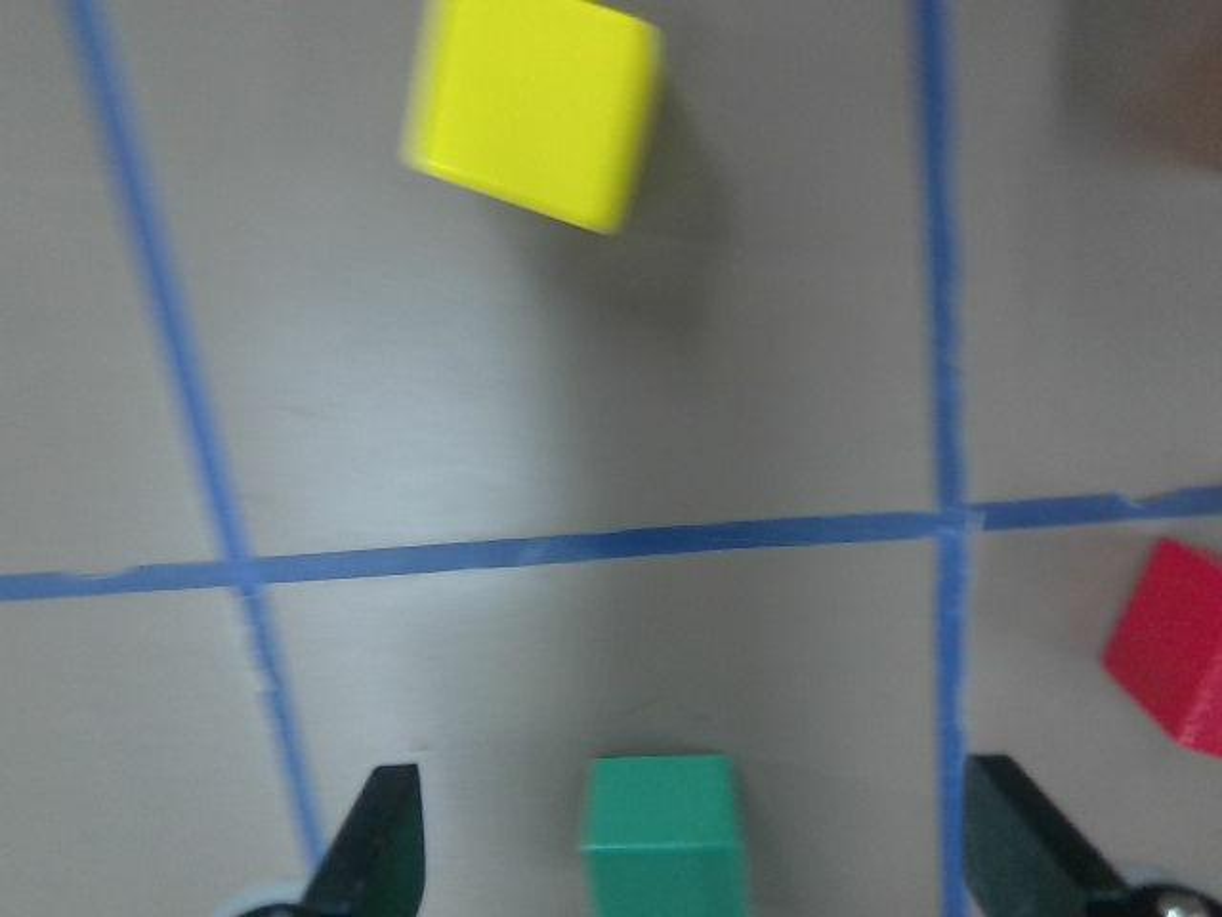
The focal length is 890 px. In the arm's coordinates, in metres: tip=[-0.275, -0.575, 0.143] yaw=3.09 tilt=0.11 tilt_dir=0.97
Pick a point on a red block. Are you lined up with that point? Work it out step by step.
Red block: at (1165, 650)
Going straight down, the gripper lands at: (680, 545)
Gap right in the picture ≈ 0.150 m
Gap up in the picture ≈ -0.026 m
Picture right, in the arm's axes = (cos(yaw), sin(yaw)) = (cos(3.09), sin(3.09)) = (-0.999, 0.052)
Picture up, in the arm's axes = (-sin(yaw), cos(yaw)) = (-0.052, -0.999)
Move = gap right * picture right + gap up * picture up = 0.150 * (-0.999, 0.052) + (-0.026) * (-0.052, -0.999) = (-0.148, 0.034) m
New position = tip + move = (-0.275, -0.575) + (-0.148, 0.034) = (-0.423, -0.541) m
Distance to move = sqrt((-0.148)^2 + 0.034^2) = 0.152 m
Lined up (within 0.02 m)? 0.152 >= 0.02, so no
